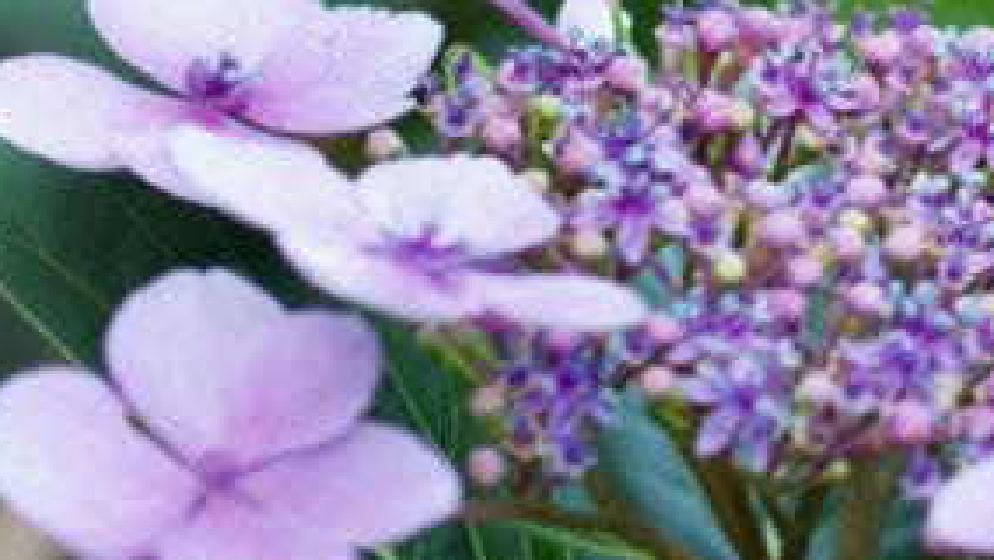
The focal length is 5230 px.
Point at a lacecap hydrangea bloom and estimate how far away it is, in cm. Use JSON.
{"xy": [761, 264], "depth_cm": 32.5}
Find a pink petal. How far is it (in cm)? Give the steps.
Position in the image: (239, 369)
Edge pixels: (110, 344), (372, 393)
Apparent size = sqrt((372 - 110)^2 + (393 - 344)^2) = 267 px
Actual size: about 1.6 cm
Depth = focal length * actual size / apparent size = 5230 * 1.6 / 267 = 31.3 cm
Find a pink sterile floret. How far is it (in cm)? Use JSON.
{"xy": [218, 453], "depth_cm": 31.5}
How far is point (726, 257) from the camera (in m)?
0.32
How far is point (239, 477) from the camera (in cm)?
31.5
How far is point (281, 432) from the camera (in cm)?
31.5
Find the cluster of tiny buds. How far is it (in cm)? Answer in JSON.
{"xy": [925, 236], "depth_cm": 32.6}
